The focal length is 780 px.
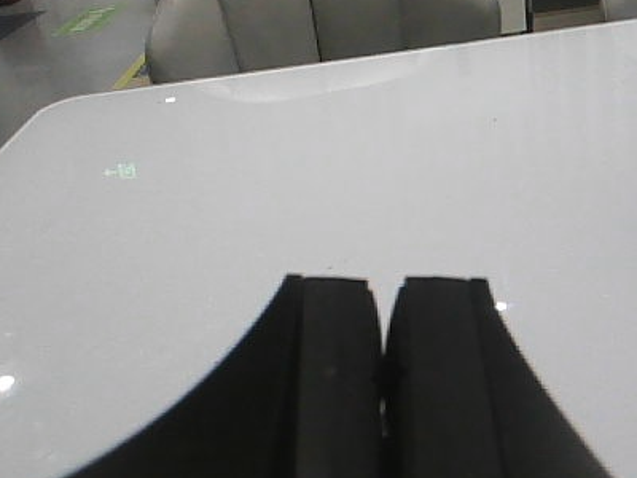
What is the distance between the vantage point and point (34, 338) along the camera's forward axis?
488 mm

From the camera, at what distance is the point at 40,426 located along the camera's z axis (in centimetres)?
41.6

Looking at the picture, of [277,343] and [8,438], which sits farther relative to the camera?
[8,438]

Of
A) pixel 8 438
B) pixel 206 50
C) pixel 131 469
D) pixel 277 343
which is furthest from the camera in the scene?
pixel 206 50

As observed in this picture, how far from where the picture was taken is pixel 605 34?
820mm

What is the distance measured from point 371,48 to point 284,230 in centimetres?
64.3

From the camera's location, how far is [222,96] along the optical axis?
0.84m

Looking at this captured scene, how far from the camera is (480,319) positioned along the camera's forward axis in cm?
10.2

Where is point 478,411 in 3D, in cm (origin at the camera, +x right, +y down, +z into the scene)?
(1.7, 1.8, 8.5)

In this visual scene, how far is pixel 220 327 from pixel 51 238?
0.21 m

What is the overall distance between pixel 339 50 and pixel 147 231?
0.64 meters

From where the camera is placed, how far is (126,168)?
2.307ft

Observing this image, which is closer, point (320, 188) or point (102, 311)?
point (102, 311)

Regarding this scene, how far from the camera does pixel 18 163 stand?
754 mm

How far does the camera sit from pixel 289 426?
8.6cm

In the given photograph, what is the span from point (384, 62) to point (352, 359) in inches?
31.17

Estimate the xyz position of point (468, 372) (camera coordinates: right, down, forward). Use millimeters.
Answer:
(17, 15, 91)

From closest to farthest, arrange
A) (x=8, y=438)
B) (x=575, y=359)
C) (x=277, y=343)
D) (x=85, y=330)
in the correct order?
(x=277, y=343), (x=575, y=359), (x=8, y=438), (x=85, y=330)

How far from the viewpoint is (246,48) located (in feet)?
3.65

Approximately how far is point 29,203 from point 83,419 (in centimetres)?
30.6

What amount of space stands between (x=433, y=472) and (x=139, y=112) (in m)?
0.79

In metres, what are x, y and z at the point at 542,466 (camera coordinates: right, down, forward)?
(0.022, 0.022, 0.077)
